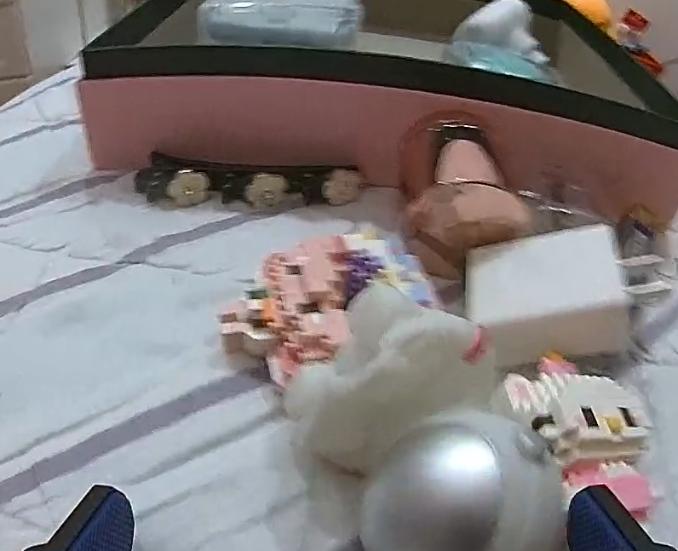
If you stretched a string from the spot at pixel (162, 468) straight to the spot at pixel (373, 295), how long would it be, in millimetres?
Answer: 70 mm.
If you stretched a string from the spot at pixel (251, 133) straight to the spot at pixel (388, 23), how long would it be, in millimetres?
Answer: 240 mm.
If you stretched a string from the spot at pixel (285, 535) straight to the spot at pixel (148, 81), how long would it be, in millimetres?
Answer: 178 mm.
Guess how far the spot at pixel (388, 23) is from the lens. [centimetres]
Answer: 38.8 cm.
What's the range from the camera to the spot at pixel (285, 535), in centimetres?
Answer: 11.4 cm.
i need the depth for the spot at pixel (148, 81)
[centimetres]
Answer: 19.7 cm.
